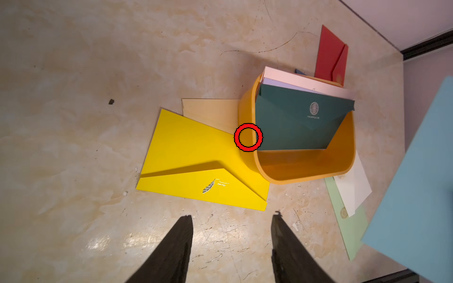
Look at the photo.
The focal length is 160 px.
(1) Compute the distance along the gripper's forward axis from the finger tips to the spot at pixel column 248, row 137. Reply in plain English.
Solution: That'd be 15.1 centimeters.
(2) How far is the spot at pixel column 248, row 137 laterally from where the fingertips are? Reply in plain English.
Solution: Approximately 3.1 centimeters right.
